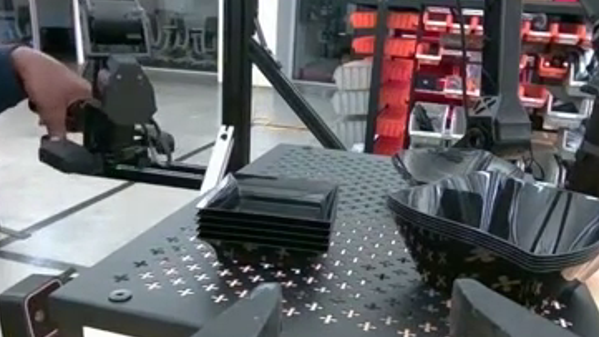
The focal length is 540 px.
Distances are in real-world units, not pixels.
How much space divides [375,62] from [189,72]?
2824 mm

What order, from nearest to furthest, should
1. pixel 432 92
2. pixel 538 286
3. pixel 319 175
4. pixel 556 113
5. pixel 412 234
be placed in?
1. pixel 538 286
2. pixel 412 234
3. pixel 319 175
4. pixel 556 113
5. pixel 432 92

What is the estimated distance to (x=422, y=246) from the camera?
0.776 feet

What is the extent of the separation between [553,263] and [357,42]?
2.90m

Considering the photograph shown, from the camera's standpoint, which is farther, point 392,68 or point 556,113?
point 392,68

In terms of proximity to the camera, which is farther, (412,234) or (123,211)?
(123,211)

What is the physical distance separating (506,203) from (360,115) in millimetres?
2740

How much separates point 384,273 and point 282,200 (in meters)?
0.06

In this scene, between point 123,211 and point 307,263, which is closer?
point 307,263

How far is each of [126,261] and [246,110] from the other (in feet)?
1.86

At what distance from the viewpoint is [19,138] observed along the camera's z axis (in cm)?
411.7

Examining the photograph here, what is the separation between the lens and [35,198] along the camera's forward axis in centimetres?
299.3

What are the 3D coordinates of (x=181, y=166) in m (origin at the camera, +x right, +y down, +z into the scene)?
(-0.193, -0.001, 0.892)

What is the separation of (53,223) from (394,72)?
1910 mm

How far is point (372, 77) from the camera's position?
288.9 centimetres

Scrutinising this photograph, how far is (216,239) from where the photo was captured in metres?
0.25

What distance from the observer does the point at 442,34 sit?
9.098 ft

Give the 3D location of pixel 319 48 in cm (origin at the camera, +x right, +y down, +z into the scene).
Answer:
(19.6, -114.4, 531.5)

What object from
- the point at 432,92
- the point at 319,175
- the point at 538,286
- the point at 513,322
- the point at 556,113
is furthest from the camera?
the point at 432,92

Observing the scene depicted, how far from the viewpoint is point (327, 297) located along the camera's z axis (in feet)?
0.77

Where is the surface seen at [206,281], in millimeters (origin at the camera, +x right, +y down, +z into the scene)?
(-42, 52, 243)

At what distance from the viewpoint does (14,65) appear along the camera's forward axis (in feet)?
2.01

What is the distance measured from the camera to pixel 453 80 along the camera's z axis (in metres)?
2.82
